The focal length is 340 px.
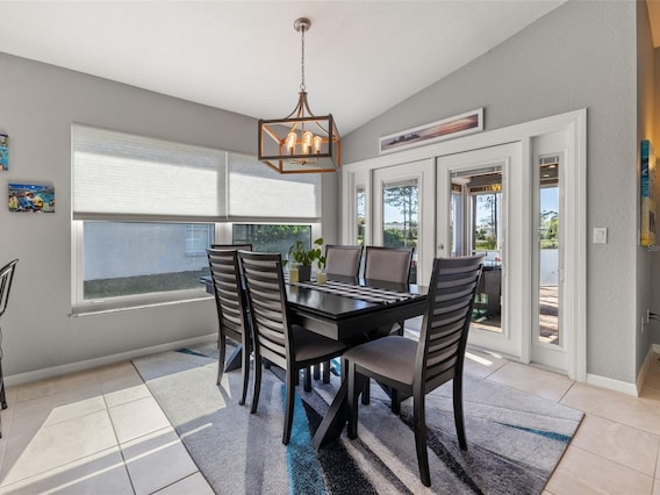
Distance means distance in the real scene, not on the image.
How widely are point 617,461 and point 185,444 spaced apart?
2.29 metres

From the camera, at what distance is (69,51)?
8.21 feet

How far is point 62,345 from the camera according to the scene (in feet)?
8.94

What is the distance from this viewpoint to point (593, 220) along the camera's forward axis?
8.79 ft

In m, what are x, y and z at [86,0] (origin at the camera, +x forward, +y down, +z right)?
(2.09, -1.57, -1.55)

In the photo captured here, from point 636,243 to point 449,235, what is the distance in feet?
4.81

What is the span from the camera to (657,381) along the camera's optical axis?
9.03 ft

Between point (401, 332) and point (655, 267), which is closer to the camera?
point (401, 332)

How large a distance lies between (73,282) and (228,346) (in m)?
1.49

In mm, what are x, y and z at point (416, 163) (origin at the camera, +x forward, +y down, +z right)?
(3893, -961, 981)

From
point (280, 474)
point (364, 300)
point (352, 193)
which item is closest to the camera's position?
point (280, 474)

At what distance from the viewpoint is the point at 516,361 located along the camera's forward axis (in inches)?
123

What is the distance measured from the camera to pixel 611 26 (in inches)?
101

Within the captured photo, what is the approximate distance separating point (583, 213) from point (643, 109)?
0.93 meters

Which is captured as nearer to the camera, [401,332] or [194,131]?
[401,332]

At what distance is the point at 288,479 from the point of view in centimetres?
160

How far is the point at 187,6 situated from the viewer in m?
2.24

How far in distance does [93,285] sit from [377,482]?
2820 mm

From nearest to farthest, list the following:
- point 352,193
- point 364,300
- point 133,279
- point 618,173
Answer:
point 364,300
point 618,173
point 133,279
point 352,193

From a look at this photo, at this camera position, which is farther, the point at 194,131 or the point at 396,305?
the point at 194,131

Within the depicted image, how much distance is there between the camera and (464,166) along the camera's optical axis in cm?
348

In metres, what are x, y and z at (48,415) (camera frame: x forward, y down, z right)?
(2.11, 1.09, -1.82)

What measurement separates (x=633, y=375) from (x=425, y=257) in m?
1.91
